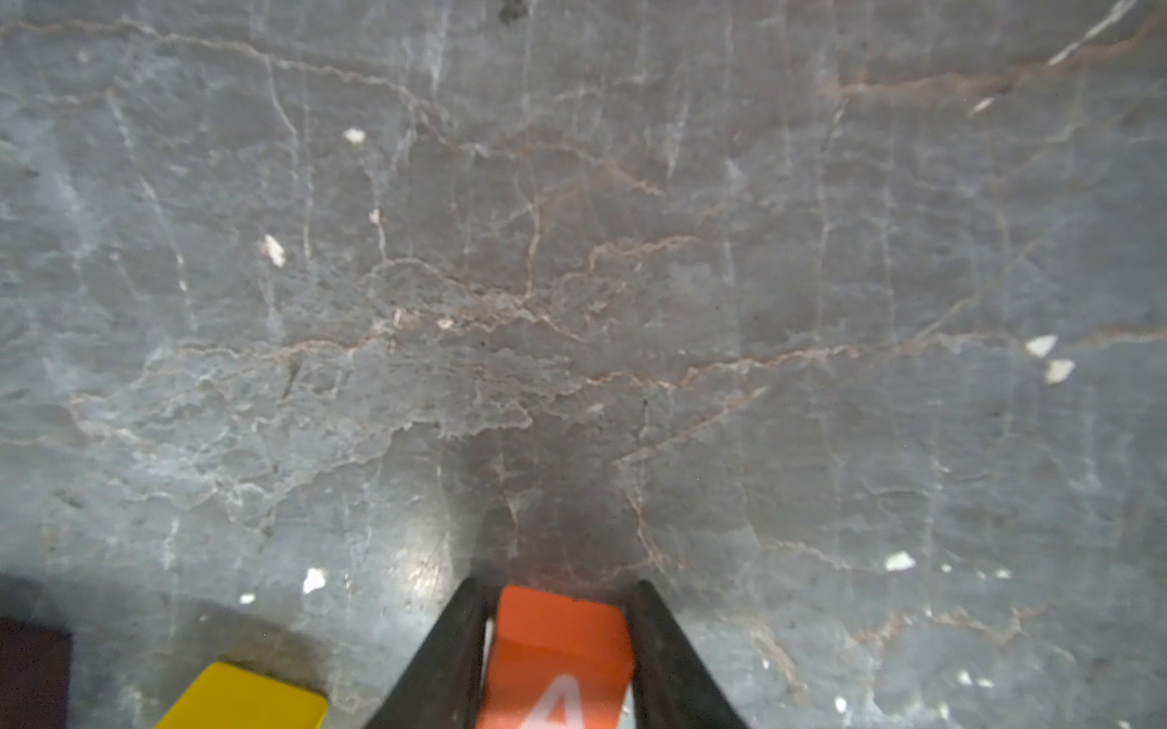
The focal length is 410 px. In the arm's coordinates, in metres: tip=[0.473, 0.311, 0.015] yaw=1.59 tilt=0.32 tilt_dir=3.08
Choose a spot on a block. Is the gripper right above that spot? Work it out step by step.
Block: at (559, 655)
Going straight down, the gripper lands at: (565, 597)
Error right in the image ~ -0.002 m
Error up in the image ~ -0.001 m
Image right, in the arm's axes = (cos(yaw), sin(yaw)) = (cos(1.59), sin(1.59)) = (-0.019, 1.000)
Image up, in the arm's axes = (-sin(yaw), cos(yaw)) = (-1.000, -0.019)
Move = error right * image right + error up * image up = -0.002 * (-0.019, 1.000) + (-0.001) * (-1.000, -0.019) = (0.001, -0.002) m
Target = tip + move = (0.473, 0.311) + (0.001, -0.002) = (0.474, 0.309) m
Length of the move = sqrt(0.001**2 + (-0.002)**2) = 0.002 m
Lined up (within 0.02 m)? 0.002 < 0.02, so yes
